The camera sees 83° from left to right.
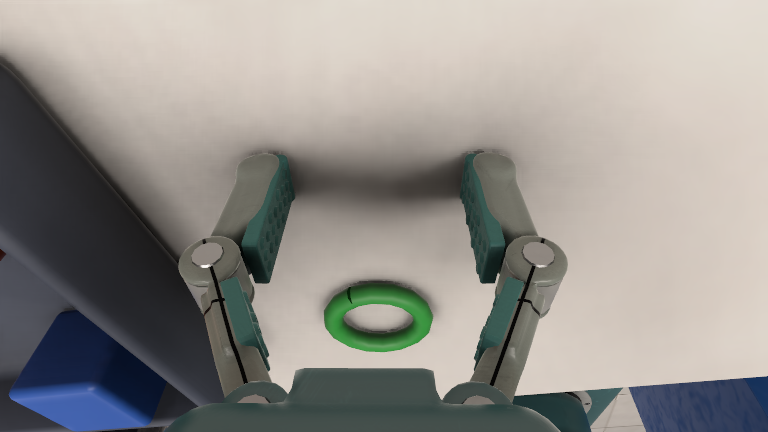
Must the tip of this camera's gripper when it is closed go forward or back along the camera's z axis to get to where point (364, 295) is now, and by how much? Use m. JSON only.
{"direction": "forward", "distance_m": 0.037}

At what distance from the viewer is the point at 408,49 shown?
10.0 cm

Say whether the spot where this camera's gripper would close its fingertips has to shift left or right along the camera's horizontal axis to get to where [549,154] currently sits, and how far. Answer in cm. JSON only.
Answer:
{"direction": "right", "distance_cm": 4.8}

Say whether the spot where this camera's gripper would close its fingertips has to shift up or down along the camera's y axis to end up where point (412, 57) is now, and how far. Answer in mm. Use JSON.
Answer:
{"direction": "up", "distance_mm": 30}

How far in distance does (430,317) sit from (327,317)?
0.040 meters

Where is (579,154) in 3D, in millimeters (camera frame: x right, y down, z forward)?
(54, -17, 120)

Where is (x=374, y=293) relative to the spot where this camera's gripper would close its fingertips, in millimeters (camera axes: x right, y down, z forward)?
(-1, 35, 36)

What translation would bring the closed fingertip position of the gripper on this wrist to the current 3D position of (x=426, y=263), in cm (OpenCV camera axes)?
(1.7, 2.4, 3.4)

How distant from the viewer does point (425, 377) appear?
0.065 meters

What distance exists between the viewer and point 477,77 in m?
0.104

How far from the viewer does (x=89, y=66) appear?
0.339 feet

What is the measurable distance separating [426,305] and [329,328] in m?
0.040

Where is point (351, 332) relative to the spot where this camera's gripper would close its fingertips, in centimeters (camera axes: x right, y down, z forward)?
(-1.1, 5.5, 5.8)

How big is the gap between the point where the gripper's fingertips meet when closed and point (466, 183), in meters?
0.025

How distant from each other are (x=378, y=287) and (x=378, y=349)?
1.52 inches

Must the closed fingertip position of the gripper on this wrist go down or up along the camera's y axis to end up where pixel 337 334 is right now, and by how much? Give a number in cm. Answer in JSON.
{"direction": "down", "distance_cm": 5.4}

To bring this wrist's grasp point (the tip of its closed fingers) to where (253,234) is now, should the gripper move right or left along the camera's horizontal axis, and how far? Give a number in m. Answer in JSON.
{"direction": "left", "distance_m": 0.028}

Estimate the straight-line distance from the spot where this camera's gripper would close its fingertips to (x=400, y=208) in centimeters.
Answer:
1.7

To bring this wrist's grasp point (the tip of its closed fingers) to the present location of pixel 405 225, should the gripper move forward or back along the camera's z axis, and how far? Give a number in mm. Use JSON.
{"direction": "forward", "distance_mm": 20}

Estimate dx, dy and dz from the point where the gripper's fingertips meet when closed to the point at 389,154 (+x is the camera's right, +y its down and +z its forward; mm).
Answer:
(4, -10, 1)
